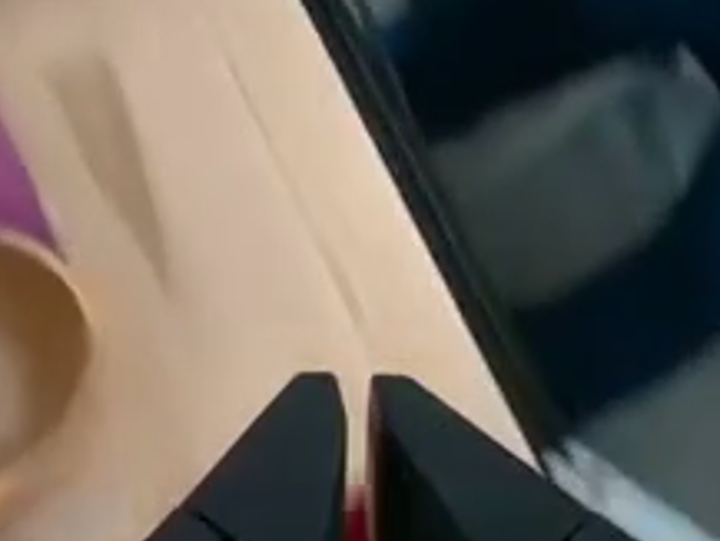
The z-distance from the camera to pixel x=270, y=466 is 82 mm.
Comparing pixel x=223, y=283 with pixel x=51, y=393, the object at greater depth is pixel x=223, y=283.
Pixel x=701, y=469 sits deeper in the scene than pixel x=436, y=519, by 1519 mm.
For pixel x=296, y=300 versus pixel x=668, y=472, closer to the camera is pixel x=296, y=300.
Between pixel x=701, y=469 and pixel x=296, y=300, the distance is 1273 mm.
